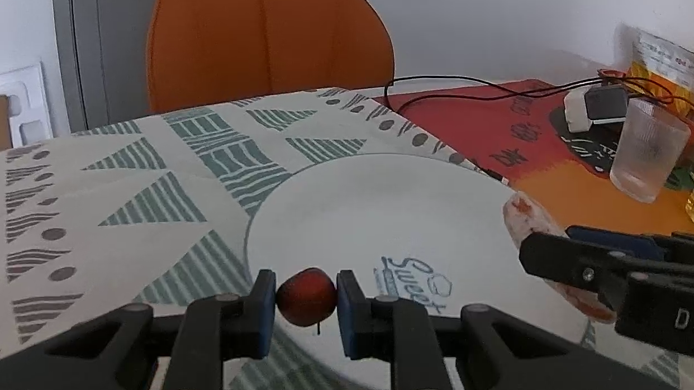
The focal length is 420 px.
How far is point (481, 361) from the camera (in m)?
0.076
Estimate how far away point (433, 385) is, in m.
0.064
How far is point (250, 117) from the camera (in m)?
0.449
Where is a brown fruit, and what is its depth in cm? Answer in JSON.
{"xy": [307, 296], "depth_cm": 13.3}
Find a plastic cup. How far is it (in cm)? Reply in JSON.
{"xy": [655, 137], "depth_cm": 33.8}
